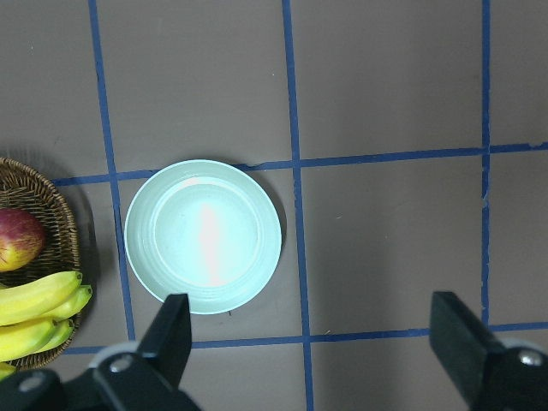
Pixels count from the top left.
Q: how far is the plate at (202, 233) in front of gripper along the direction its pointing
Reply in plain English.
A: Measured along the approach axis, the fingertips are short of the plate at (202, 233) by 35.0 centimetres.
